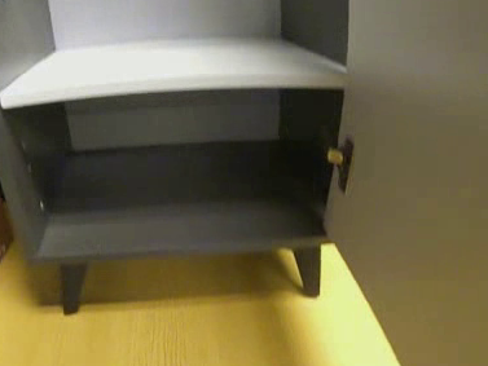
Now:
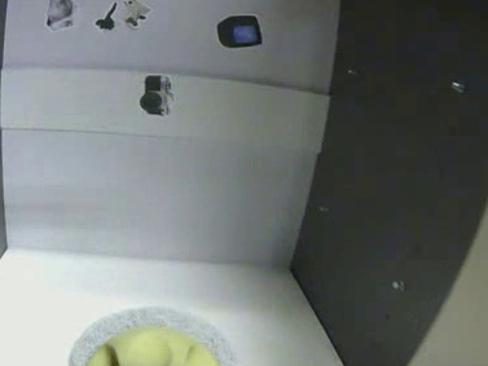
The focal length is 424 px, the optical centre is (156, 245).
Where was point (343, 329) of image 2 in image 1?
[320, 43]
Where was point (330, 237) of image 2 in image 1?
out of view
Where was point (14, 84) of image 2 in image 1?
out of view
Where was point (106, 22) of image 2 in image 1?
out of view
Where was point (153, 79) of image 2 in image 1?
out of view
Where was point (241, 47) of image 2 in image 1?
out of view
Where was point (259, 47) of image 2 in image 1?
out of view
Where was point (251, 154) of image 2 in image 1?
out of view
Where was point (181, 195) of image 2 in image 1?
out of view
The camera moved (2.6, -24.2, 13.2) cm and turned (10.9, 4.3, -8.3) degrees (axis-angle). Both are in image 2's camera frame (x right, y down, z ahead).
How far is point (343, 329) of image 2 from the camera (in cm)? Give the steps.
In image 1: (320, 43)
Lens distortion: too large to triangulate
Depth by eye ≈ 34.1 cm
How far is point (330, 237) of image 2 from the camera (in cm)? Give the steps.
In image 1: out of view, so can't triangulate
Depth by eye ≈ 39.0 cm
